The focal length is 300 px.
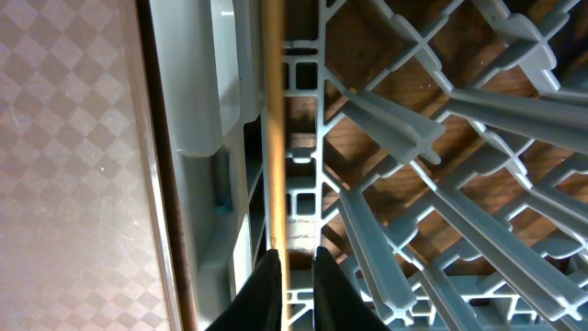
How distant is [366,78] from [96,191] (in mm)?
166

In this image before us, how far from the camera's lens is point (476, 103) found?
0.128 metres

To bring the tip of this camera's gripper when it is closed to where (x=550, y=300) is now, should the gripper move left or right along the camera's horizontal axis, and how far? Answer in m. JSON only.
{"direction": "right", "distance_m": 0.082}

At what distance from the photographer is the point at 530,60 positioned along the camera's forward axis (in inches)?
5.51

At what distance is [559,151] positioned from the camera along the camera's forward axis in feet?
0.562

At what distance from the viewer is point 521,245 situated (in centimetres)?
11.2

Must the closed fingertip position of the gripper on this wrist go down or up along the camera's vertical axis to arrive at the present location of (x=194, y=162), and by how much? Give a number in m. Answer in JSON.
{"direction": "up", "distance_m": 0.035}

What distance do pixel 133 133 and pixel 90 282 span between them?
11.1 centimetres

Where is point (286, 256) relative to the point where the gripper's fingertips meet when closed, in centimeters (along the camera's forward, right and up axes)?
(7.9, -0.3, -1.9)

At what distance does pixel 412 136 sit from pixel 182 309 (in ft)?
0.653

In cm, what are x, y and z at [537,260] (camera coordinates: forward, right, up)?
(10.4, 8.7, -3.4)

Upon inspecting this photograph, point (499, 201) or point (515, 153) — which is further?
point (499, 201)

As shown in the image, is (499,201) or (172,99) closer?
(172,99)

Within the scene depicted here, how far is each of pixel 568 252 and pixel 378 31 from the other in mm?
162

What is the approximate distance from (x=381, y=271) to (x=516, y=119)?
0.236ft

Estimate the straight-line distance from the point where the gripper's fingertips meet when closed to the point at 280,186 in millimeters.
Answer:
62

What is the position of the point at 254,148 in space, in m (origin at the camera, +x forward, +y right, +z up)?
(0.147, -0.018, 0.008)

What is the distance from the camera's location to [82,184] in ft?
0.565

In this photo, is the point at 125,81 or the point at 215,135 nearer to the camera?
the point at 215,135

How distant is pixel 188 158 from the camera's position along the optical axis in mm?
68

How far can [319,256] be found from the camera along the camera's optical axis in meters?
0.084

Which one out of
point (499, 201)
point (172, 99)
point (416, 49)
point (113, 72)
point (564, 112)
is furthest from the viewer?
point (499, 201)

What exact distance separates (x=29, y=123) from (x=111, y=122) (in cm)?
4.4

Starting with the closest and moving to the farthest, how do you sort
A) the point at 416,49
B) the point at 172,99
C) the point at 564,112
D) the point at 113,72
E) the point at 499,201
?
1. the point at 172,99
2. the point at 564,112
3. the point at 416,49
4. the point at 113,72
5. the point at 499,201

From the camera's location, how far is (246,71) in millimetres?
100

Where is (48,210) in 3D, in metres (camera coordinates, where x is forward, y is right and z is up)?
(0.177, -0.146, -0.028)

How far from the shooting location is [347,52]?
0.151m
